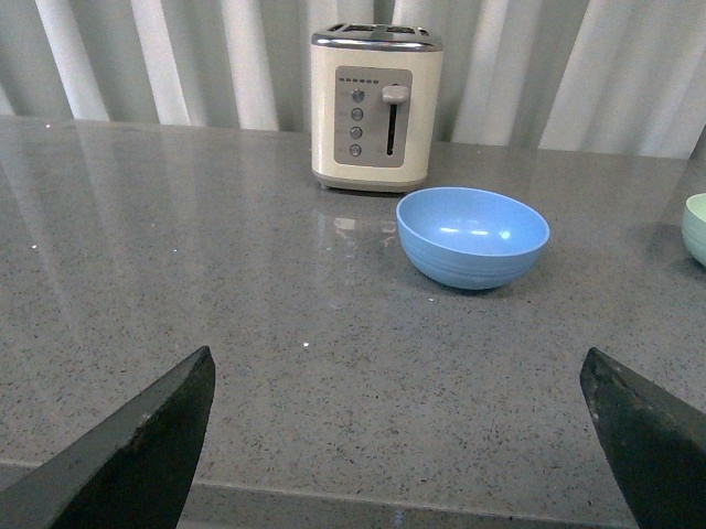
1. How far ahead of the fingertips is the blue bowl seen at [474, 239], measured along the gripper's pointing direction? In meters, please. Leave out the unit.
0.333
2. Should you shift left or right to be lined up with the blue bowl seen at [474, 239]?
right
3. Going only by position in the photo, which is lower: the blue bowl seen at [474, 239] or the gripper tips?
the gripper tips
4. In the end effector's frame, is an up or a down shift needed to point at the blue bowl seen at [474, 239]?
down
